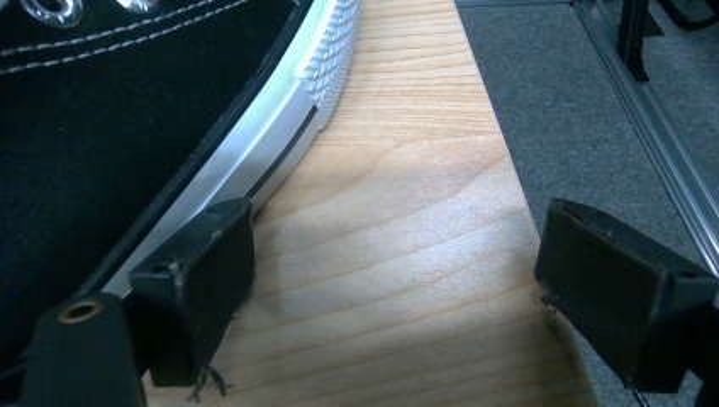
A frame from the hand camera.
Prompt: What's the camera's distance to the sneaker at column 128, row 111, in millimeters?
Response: approximately 74 mm

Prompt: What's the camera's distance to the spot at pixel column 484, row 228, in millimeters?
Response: approximately 108 mm

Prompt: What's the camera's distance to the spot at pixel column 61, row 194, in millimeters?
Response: approximately 67 mm

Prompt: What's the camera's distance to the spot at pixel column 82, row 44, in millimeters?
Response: approximately 68 mm

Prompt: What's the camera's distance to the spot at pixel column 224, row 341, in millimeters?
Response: approximately 94 mm

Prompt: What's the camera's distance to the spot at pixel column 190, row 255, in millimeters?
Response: approximately 64 mm

